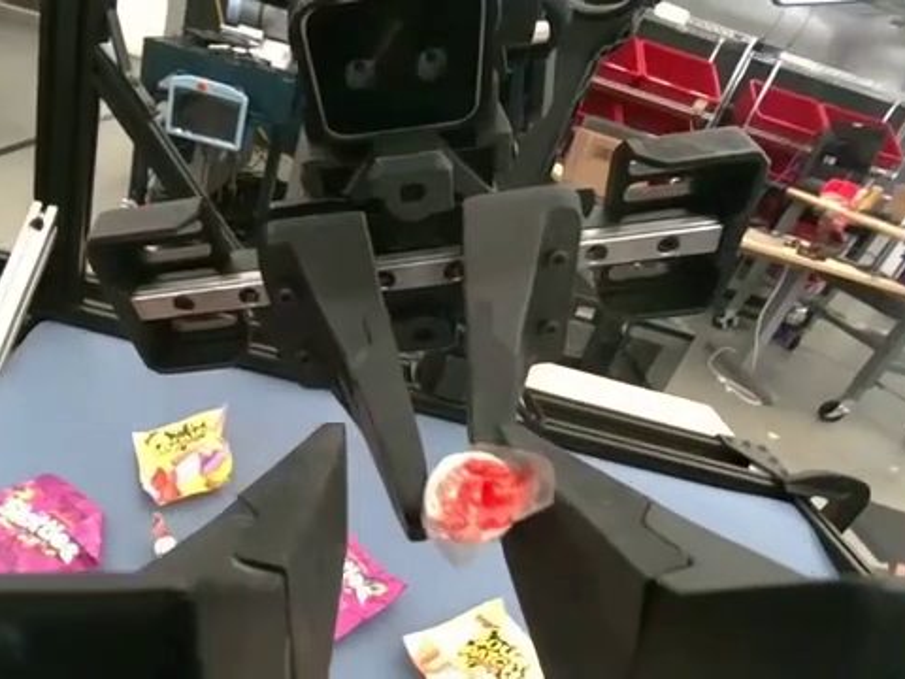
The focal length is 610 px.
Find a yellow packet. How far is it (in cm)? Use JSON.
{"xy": [183, 455], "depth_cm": 40.2}
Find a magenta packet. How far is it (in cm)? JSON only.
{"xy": [29, 530], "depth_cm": 34.0}
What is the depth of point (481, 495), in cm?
8.4
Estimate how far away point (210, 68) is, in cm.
225.3
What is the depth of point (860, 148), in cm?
360.6
